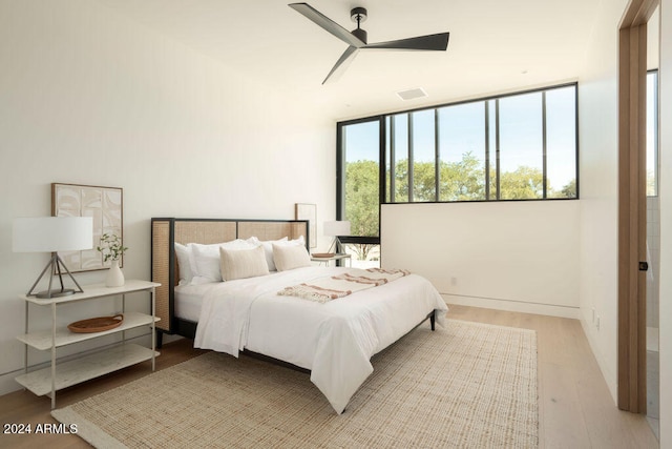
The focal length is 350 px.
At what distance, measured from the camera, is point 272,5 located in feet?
9.77

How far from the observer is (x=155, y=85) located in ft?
11.3

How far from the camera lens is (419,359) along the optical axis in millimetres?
3078

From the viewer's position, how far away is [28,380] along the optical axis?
240 centimetres

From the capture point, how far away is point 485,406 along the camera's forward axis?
2295mm

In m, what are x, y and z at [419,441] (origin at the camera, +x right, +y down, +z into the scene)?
(0.46, 1.19, 1.94)

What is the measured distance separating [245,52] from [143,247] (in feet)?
7.55

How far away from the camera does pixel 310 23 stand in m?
3.23

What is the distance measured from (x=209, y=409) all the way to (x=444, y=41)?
319 centimetres

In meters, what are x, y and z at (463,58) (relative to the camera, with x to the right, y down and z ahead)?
(1.42, -1.84, 3.90)

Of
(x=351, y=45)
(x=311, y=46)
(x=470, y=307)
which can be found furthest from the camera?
(x=470, y=307)

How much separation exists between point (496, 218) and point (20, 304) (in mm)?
5076

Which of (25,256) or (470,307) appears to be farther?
(470,307)

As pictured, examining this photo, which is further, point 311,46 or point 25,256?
point 311,46

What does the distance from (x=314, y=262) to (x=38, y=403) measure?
354 cm

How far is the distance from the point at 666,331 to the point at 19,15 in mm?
4246

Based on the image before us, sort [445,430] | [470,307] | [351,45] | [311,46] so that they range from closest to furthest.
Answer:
[445,430]
[351,45]
[311,46]
[470,307]

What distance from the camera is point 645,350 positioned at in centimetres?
217

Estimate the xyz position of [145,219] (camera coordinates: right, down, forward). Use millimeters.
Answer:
(-1821, -50, 3357)

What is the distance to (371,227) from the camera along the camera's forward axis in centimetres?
601

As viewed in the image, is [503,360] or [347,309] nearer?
[347,309]

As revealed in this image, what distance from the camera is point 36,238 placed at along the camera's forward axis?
7.36ft

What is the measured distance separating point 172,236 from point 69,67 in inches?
61.4
